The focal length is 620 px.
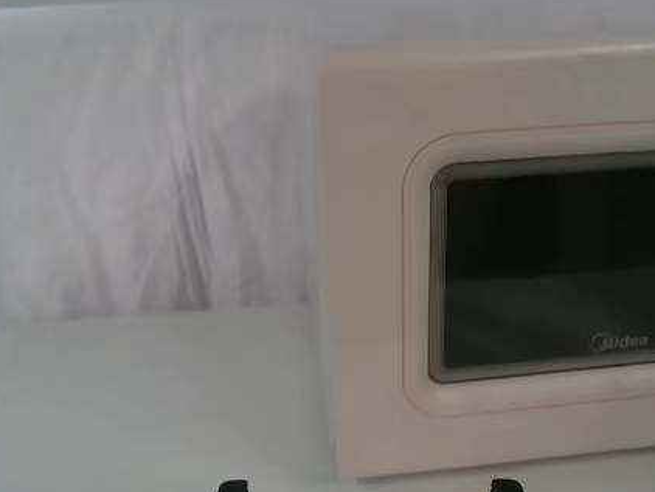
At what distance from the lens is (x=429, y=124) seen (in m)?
0.288

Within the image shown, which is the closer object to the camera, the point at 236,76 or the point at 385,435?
the point at 385,435

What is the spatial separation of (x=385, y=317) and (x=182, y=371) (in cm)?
26.7

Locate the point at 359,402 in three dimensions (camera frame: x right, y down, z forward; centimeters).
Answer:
(1.8, 8.7, 33.5)

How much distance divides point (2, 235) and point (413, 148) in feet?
1.807

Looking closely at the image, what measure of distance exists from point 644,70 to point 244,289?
501 mm

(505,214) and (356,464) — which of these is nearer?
(505,214)

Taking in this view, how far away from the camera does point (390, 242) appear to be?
30.5cm

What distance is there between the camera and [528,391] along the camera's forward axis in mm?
349

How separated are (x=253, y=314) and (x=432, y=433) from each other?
0.316 m

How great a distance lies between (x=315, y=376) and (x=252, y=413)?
0.069 meters

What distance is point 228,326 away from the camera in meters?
0.606

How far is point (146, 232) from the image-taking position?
0.682 metres

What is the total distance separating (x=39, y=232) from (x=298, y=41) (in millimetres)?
346

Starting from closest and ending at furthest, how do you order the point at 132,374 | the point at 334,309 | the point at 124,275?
the point at 334,309, the point at 132,374, the point at 124,275

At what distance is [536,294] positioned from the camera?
333 mm

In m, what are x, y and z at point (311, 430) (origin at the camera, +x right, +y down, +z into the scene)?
(-0.012, 0.132, 0.431)

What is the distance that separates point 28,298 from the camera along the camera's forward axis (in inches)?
27.38

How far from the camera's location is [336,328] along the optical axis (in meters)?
0.318

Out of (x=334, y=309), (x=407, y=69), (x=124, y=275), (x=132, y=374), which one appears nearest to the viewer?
(x=407, y=69)

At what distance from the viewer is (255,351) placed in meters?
0.552

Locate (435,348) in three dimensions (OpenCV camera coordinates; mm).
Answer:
(59, 56, 335)

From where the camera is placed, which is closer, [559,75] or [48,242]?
[559,75]
